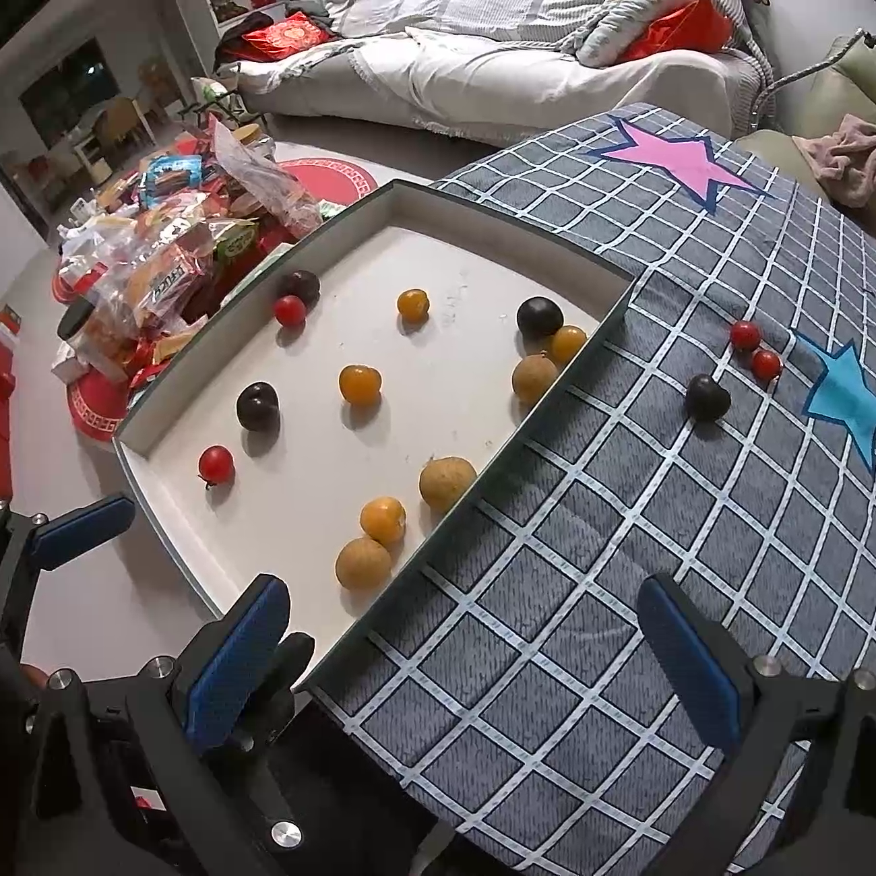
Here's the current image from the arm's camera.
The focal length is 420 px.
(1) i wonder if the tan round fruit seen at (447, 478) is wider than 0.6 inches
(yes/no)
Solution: yes
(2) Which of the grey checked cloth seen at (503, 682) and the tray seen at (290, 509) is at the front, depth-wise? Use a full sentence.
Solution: In this photo, of the grey checked cloth seen at (503, 682) and the tray seen at (290, 509), the one closer to the camera is the grey checked cloth.
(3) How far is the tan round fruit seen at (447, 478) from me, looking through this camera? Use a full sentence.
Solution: Along the camera's viewing axis, the tan round fruit seen at (447, 478) is 7.4 inches out.
